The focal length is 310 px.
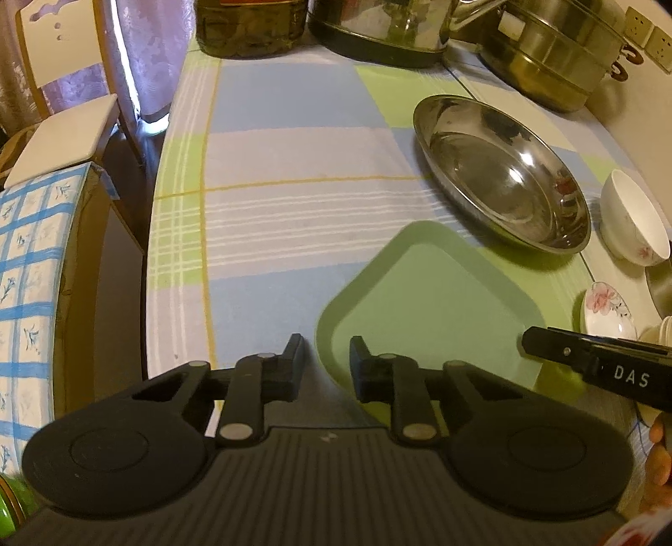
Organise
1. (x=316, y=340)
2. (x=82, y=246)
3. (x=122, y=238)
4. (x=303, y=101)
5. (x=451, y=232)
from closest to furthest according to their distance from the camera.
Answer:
(x=316, y=340) < (x=451, y=232) < (x=303, y=101) < (x=82, y=246) < (x=122, y=238)

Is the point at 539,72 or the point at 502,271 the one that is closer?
the point at 502,271

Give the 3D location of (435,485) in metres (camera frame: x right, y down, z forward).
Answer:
(0.019, 0.040, 0.045)

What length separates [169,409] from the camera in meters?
0.063

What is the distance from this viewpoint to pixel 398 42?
33.1cm

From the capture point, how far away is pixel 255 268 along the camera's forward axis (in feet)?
0.626

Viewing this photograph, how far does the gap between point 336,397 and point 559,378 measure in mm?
166

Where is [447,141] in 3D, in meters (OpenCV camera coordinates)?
(0.116, -0.127, 0.279)

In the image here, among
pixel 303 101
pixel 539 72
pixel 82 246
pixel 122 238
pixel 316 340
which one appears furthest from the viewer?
pixel 122 238

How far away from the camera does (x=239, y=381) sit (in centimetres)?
8.3

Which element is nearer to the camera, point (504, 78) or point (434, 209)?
point (434, 209)

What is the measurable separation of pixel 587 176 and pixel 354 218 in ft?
1.264

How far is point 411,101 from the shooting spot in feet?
1.058

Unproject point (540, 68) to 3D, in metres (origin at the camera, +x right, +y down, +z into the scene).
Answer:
(0.343, -0.327, 0.345)

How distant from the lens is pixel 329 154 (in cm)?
25.1

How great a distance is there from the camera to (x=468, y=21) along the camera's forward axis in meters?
0.299

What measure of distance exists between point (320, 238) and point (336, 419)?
0.115 m

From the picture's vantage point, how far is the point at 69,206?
0.496 m

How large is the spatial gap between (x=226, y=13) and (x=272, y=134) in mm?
194

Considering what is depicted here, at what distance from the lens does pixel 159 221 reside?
0.196m

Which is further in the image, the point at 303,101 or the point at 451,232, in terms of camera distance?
the point at 303,101

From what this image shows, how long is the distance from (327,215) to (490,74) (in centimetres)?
46.9

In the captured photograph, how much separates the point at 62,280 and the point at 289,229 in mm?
550
